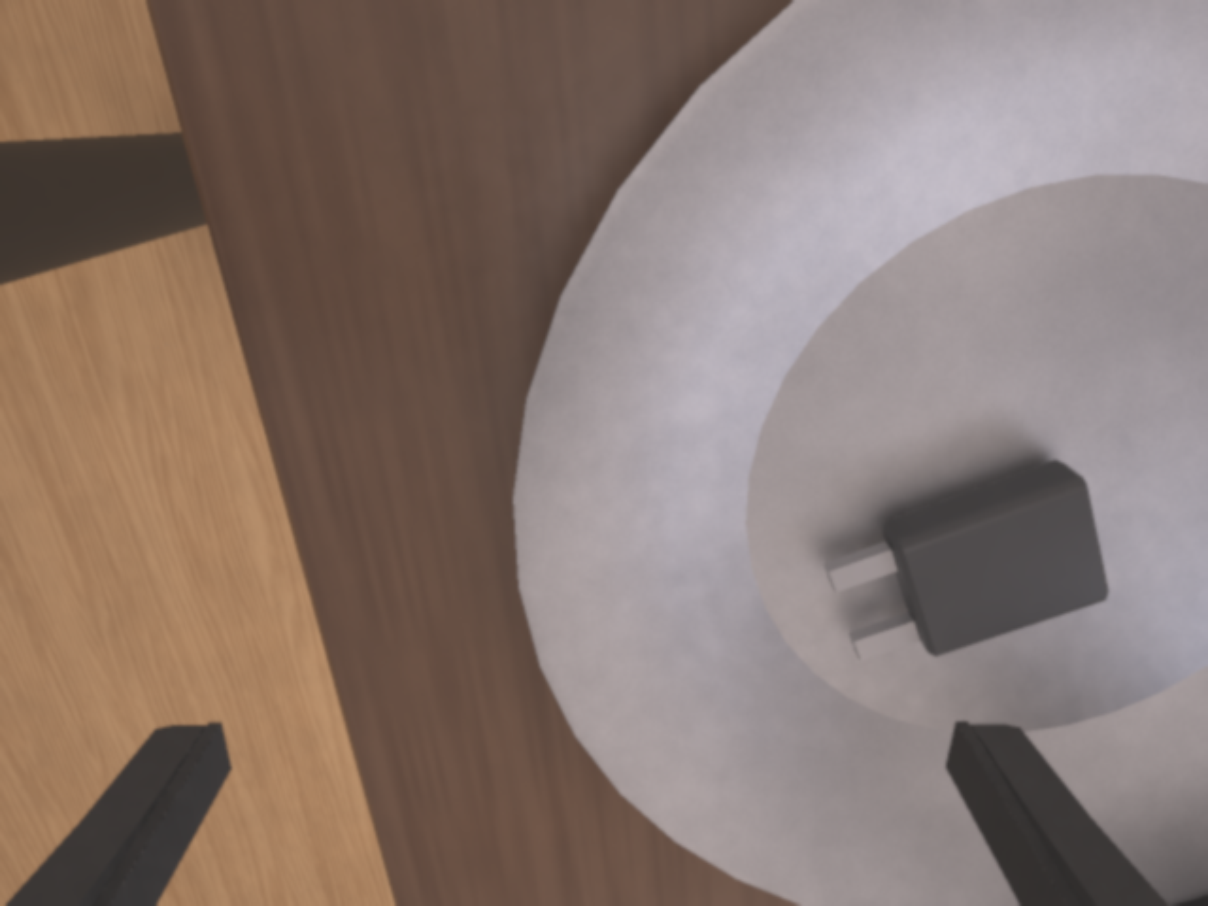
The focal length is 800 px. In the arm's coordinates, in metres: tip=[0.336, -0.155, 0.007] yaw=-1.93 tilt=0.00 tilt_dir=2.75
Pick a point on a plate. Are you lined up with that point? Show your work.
Plate: at (855, 378)
Going straight down, the gripper lands at: (591, 493)
Error right in the image: about 0.060 m
Error up in the image: about 0.022 m
Image right, in the arm's axes = (cos(yaw), sin(yaw)) = (cos(-1.93), sin(-1.93)) = (-0.352, -0.936)
Image up, in the arm's axes = (-sin(yaw), cos(yaw)) = (0.936, -0.352)
Move = error right * image right + error up * image up = 0.060 * (-0.352, -0.936) + 0.022 * (0.936, -0.352) = (-0.001, -0.064) m
Goal = tip + move = (0.336, -0.155) + (-0.001, -0.064) = (0.335, -0.219) m
Distance to move = sqrt((-0.001)^2 + (-0.064)^2) = 0.064 m
Lined up (within 0.02 m)? 0.064 >= 0.02, so no
